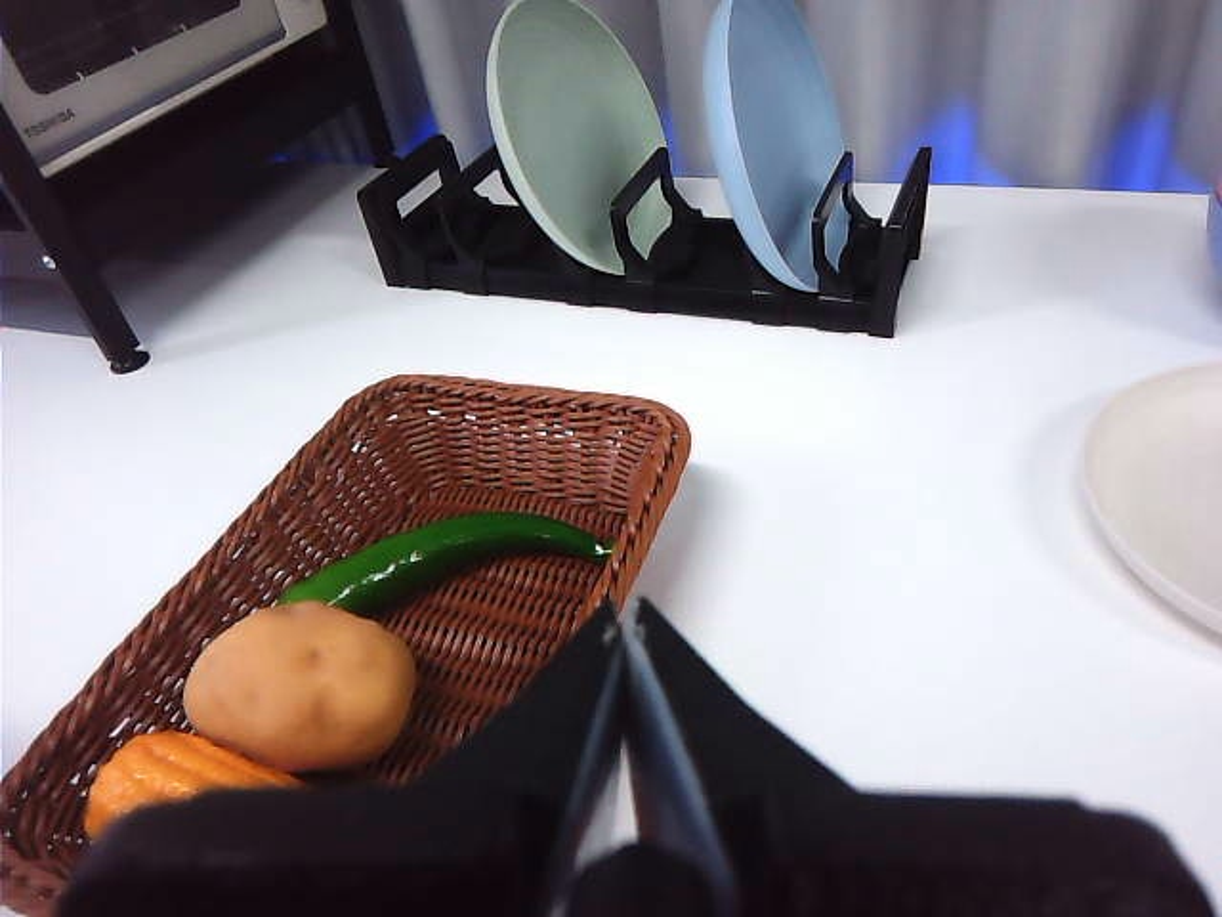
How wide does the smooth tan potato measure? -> 8.2 cm
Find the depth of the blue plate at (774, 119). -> 59.5 cm
